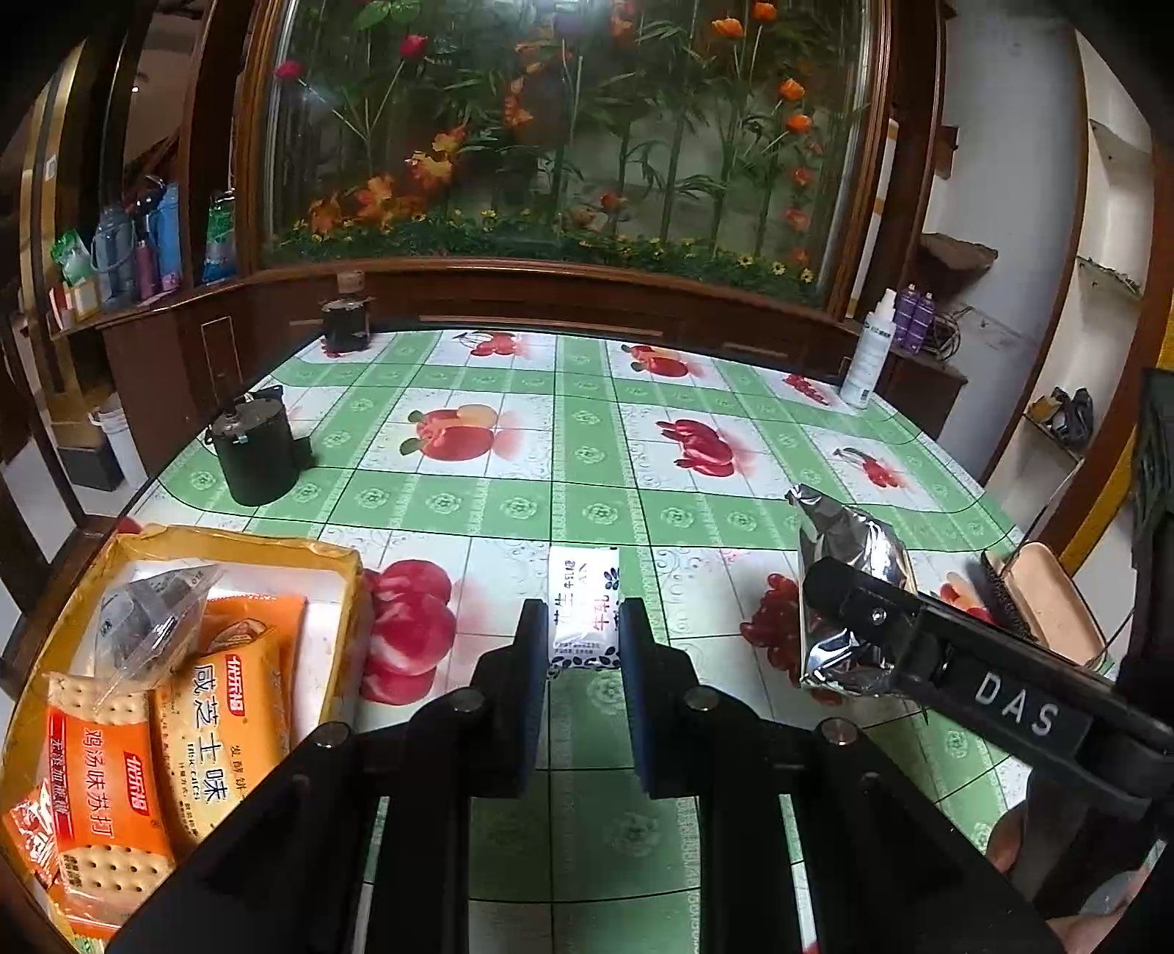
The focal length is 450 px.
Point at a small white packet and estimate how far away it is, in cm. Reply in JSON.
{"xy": [583, 613], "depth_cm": 11.7}
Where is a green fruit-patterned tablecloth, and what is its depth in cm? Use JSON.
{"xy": [513, 507], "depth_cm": 28.7}
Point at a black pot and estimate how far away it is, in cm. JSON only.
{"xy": [253, 454], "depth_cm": 23.2}
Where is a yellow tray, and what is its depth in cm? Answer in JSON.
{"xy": [241, 546], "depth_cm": 17.2}
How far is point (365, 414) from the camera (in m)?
0.356
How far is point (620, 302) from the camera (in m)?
1.152
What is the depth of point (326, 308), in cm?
43.4
